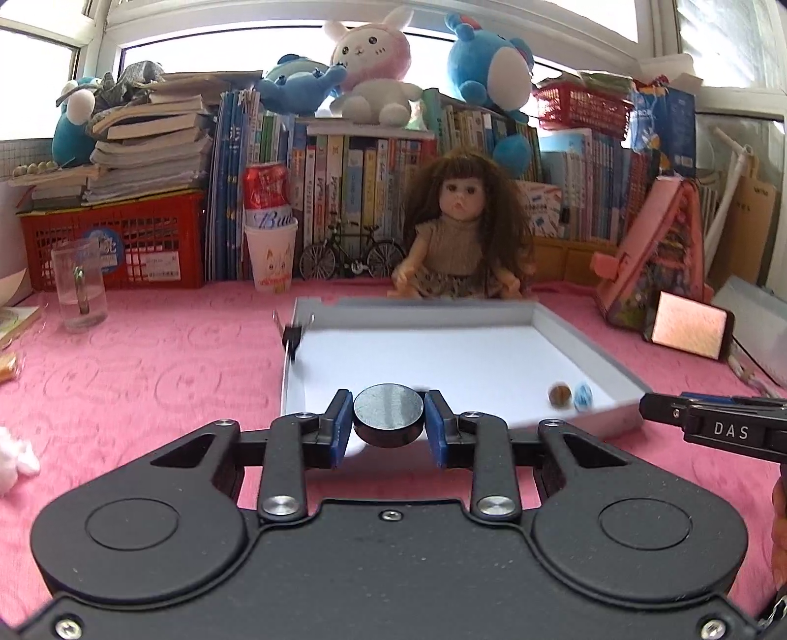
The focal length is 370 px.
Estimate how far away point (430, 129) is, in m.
0.575
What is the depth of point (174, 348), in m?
0.332
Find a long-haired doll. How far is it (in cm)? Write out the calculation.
Position in the image: (468, 239)
Edges: (404, 220), (531, 236)
Size in the image = √((531 − 404)² + (236 − 220)²) = 128 px
Actual size ≈ 19.2 cm
Depth = focal length × actual size / size in the image = 370 × 19.2 / 128 = 55.5 cm
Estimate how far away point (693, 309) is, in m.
0.407
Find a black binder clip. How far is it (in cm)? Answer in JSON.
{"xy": [290, 334], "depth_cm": 30.8}
